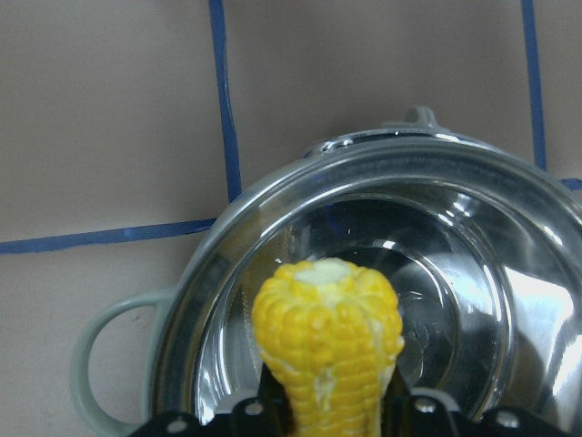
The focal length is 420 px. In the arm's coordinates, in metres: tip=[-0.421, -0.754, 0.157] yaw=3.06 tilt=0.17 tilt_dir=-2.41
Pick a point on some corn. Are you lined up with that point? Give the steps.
Corn: at (327, 338)
Going straight down, the gripper lands at: (326, 371)
Offset right in the image ≈ -0.006 m
Offset up in the image ≈ 0.022 m
Image right, in the arm's axes = (cos(yaw), sin(yaw)) = (cos(3.06), sin(3.06)) = (-0.997, 0.082)
Image up, in the arm's axes = (-sin(yaw), cos(yaw)) = (-0.082, -0.997)
Move = offset right × image right + offset up × image up = -0.006 × (-0.997, 0.082) + 0.022 × (-0.082, -0.997) = (0.004, -0.022) m
New position = tip + move = (-0.421, -0.754) + (0.004, -0.022) = (-0.417, -0.776) m
Length of the move = √(0.004² + (-0.022)²) = 0.022 m
Lined up (within 0.02 m)? 0.022 ≥ 0.02, so no
